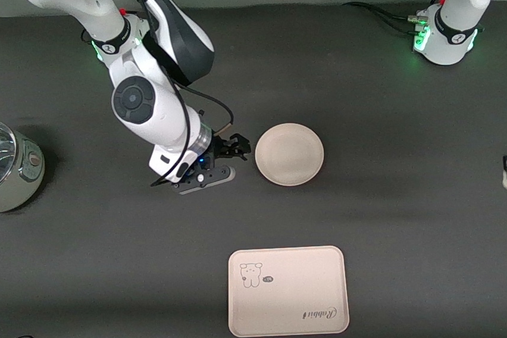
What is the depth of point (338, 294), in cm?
99.6
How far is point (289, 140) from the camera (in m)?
1.15
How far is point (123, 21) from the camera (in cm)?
116.2
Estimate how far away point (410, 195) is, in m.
1.08
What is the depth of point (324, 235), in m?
1.05
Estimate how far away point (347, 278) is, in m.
1.01
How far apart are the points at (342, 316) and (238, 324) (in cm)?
26.3
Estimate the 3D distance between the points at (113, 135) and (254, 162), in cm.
45.0
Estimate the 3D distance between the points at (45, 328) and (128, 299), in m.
0.22
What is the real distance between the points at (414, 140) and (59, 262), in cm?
105.4
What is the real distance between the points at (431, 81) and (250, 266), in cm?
79.2
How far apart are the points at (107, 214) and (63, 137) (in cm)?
30.3
